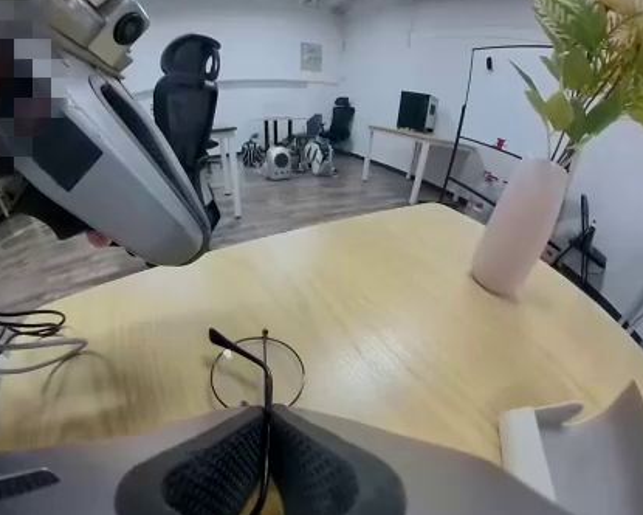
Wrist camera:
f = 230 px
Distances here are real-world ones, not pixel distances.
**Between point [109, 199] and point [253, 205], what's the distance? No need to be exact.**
Looks like 2.42 m.

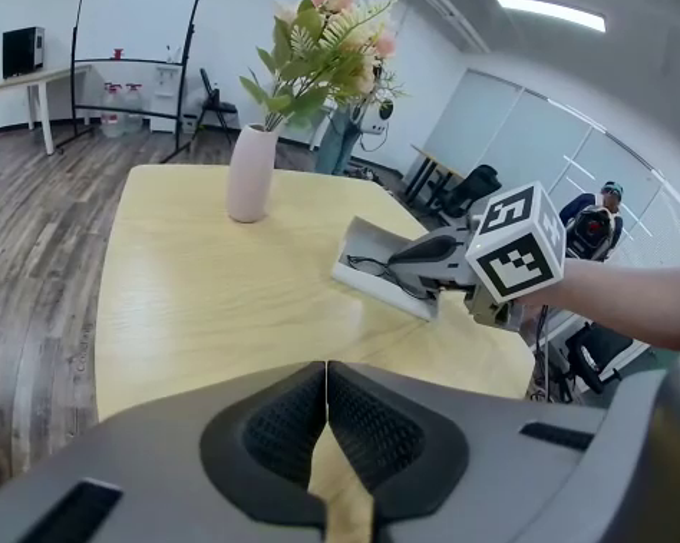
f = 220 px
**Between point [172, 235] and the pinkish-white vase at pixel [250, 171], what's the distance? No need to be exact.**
Looks like 0.13 m.

